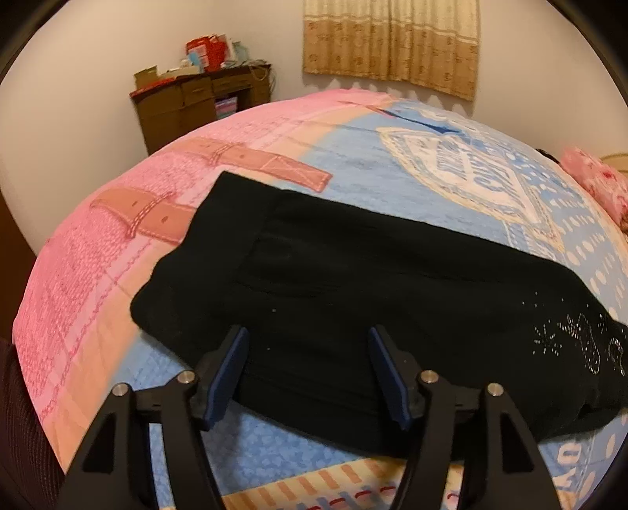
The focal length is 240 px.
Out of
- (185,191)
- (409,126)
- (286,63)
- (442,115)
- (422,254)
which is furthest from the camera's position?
(286,63)

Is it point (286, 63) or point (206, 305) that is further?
point (286, 63)

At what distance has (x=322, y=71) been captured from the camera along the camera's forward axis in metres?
1.546

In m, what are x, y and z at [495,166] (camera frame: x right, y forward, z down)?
(0.366, 0.330, -0.197)

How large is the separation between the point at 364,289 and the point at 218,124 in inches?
13.77

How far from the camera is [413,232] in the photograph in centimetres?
15.9

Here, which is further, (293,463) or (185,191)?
(185,191)

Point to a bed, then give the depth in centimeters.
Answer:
(118, 275), 14.7 centimeters

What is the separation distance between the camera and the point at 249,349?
0.368 ft

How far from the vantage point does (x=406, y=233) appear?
0.518ft

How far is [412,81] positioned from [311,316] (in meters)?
2.106

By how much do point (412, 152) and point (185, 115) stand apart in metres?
1.512

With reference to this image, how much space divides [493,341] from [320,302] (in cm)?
11.3

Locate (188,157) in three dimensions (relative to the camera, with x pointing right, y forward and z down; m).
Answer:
(-0.143, 0.242, -0.132)

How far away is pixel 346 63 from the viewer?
142.2cm

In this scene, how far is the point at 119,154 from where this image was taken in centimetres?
123.7

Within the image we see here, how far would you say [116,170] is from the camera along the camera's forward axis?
1.267m

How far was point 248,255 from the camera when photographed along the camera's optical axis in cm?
14.6
